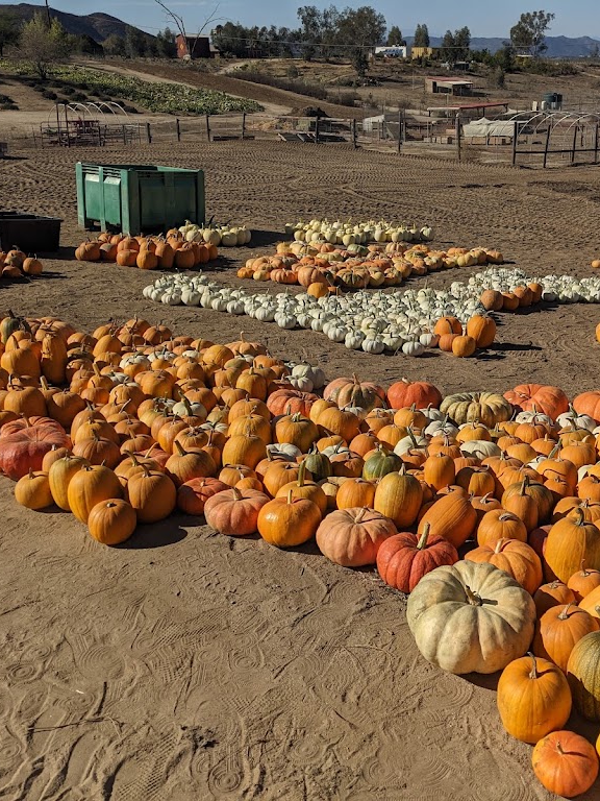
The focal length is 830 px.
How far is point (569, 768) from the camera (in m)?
3.357
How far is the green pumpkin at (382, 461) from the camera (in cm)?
551.6
